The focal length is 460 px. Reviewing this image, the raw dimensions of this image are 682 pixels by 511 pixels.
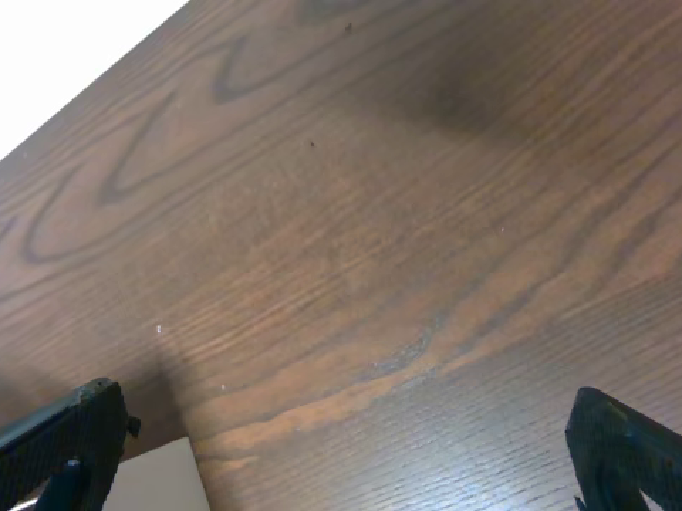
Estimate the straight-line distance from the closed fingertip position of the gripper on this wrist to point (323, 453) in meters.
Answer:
0.23

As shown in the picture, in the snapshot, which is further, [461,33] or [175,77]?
[175,77]

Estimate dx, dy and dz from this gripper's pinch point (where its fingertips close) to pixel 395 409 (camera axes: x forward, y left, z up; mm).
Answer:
(190, -34, -61)

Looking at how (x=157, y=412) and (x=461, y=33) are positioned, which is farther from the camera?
(x=157, y=412)

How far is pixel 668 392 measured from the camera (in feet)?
0.77

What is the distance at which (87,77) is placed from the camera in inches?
15.79

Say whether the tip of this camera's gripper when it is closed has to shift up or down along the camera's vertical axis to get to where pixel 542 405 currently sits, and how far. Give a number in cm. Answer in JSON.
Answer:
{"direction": "down", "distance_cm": 4.9}

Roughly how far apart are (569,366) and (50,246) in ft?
1.38

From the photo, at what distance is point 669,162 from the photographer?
24.3 cm

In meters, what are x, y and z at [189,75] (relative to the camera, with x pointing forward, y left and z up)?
(0.368, 0.122, 0.145)

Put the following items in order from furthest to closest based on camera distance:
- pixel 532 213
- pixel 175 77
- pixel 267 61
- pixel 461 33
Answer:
pixel 175 77
pixel 267 61
pixel 461 33
pixel 532 213

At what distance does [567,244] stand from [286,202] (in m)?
0.18

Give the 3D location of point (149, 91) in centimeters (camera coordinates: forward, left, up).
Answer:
(38.2, 15.9, 13.7)

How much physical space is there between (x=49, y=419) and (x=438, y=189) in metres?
0.25

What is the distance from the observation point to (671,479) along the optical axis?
65 millimetres

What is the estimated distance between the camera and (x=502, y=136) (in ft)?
0.91

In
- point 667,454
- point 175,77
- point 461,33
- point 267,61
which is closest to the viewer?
point 667,454

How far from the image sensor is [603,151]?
0.839 feet

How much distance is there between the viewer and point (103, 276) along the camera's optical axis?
38.2cm

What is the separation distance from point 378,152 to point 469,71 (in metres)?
0.07

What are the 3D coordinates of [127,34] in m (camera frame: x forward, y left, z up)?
(0.380, 0.178, 0.184)

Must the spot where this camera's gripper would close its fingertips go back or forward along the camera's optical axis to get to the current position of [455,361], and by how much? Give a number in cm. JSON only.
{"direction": "forward", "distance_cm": 18.0}

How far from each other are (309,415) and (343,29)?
26.7cm

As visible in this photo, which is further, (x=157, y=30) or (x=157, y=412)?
(x=157, y=30)

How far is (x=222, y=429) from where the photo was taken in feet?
1.08

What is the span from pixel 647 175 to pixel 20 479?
28.9 centimetres

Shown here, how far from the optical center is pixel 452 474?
270 millimetres
